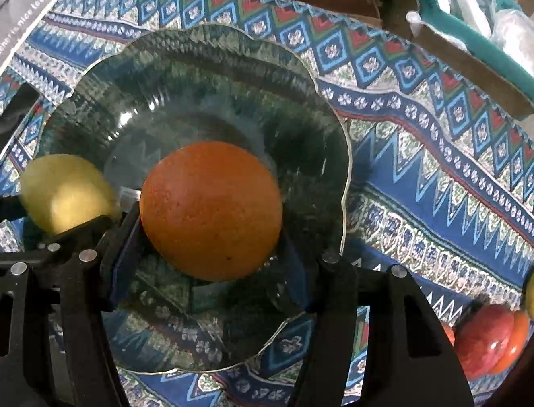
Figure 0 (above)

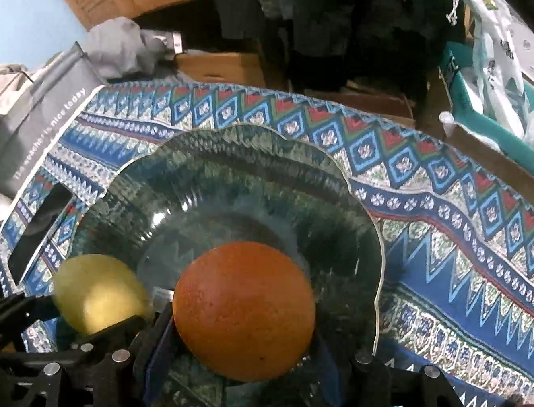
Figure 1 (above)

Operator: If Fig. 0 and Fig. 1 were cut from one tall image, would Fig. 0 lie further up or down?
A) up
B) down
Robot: B
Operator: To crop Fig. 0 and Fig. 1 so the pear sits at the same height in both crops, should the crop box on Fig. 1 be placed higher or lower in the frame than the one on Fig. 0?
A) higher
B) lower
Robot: B
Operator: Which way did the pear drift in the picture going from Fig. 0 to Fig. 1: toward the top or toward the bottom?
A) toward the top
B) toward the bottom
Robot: B
